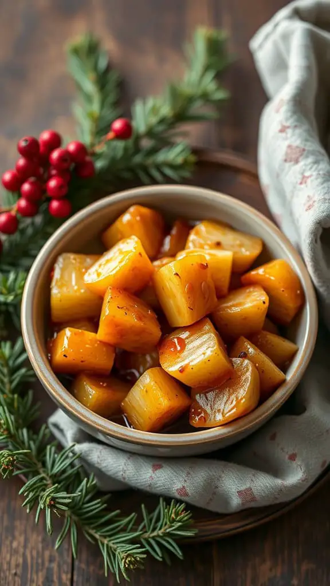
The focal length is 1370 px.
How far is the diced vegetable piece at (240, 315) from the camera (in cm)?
67.4
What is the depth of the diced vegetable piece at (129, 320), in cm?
66.5
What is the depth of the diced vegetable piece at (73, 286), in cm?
68.7
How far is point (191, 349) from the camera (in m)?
0.656
